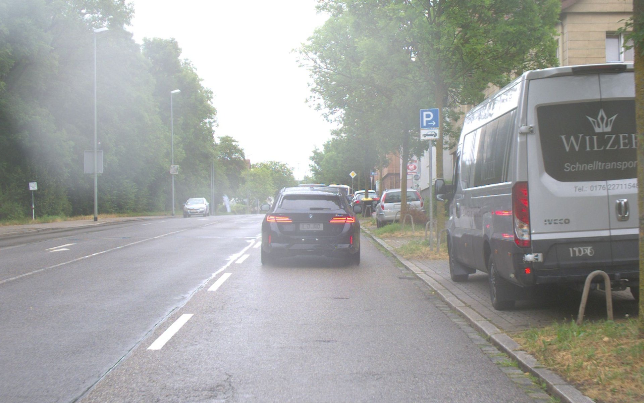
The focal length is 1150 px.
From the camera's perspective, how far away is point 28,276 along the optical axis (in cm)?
1872

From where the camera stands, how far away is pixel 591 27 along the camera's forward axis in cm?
3605

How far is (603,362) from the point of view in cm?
910

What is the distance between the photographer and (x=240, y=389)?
8.72 m

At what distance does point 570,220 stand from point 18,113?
5390cm

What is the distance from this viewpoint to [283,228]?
825 inches

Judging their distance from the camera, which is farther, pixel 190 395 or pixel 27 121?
pixel 27 121

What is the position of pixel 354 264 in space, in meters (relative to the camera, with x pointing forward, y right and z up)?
(20.97, 0.62, -1.21)

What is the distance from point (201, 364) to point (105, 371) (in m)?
0.86

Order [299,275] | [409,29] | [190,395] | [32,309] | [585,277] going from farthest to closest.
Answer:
[409,29], [299,275], [32,309], [585,277], [190,395]

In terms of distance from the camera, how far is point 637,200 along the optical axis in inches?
463

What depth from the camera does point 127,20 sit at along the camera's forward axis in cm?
6957

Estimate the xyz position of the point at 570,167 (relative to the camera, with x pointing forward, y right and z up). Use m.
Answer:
(11.85, 2.58, 0.31)

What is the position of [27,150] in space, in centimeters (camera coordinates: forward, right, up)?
(6432, -1635, 259)

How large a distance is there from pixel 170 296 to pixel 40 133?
50703mm

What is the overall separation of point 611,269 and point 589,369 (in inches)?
121

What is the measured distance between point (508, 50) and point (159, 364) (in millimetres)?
16542

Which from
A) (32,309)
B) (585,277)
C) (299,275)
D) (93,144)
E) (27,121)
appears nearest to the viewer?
(585,277)

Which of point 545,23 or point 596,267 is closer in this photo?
point 596,267

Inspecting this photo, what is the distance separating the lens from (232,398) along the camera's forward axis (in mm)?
8268

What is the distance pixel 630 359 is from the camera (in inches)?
356

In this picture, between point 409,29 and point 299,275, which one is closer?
point 299,275

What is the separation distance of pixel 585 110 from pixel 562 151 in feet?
1.57
